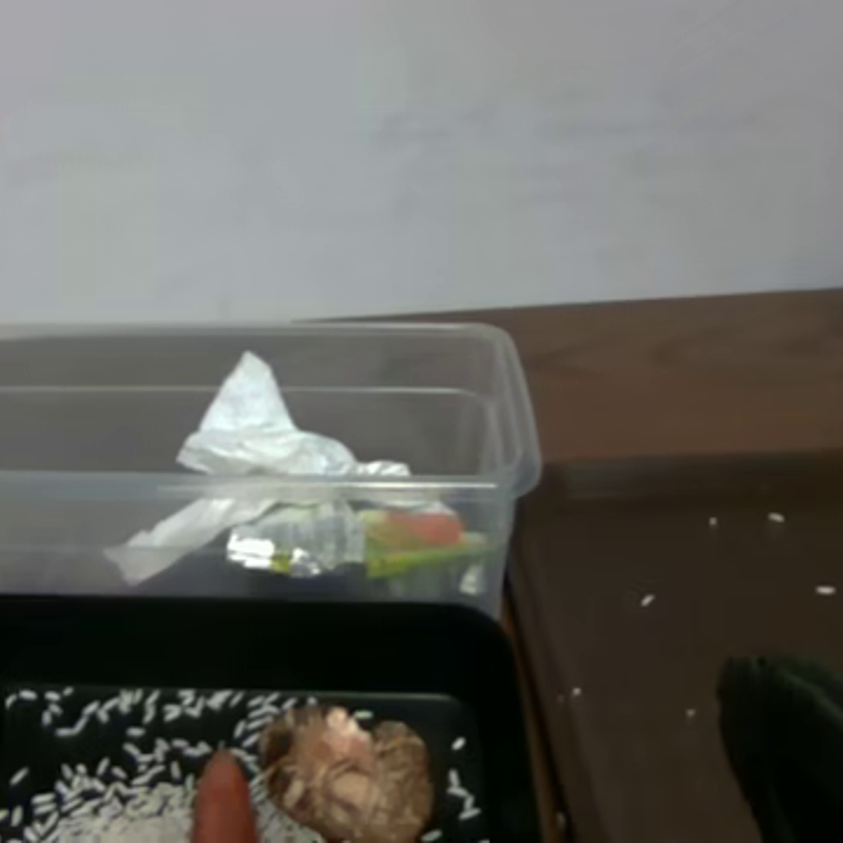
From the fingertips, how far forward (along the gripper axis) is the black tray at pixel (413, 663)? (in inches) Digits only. 5.8
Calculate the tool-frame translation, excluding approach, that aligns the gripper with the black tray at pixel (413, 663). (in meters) right: 0.019 and down: 0.137
